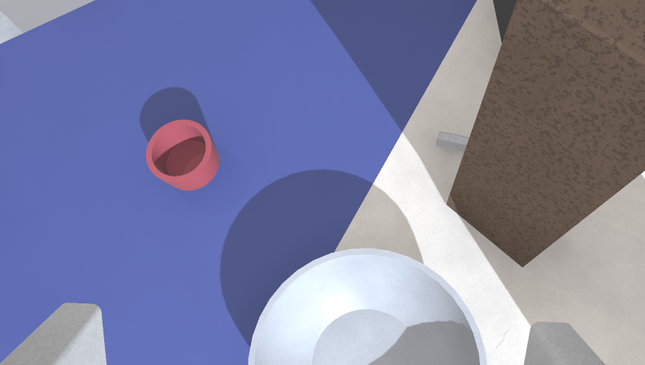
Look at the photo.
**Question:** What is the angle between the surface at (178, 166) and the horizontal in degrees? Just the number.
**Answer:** 0

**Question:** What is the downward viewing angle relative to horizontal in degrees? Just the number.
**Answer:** 69

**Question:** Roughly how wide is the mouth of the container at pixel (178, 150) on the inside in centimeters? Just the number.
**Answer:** 3.2

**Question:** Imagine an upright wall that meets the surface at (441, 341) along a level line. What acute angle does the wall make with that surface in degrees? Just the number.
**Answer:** 46

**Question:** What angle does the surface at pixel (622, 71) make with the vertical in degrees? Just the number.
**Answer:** 0

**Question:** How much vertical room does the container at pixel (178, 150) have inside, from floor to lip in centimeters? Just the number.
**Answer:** 1.7

